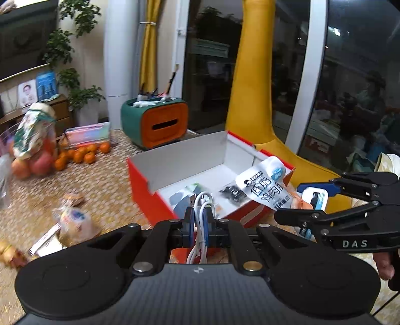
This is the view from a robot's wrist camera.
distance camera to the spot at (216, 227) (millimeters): 105
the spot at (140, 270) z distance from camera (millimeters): 56
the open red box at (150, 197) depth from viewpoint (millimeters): 297
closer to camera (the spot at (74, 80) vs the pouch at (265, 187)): pouch at (265, 187)
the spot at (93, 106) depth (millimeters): 1476
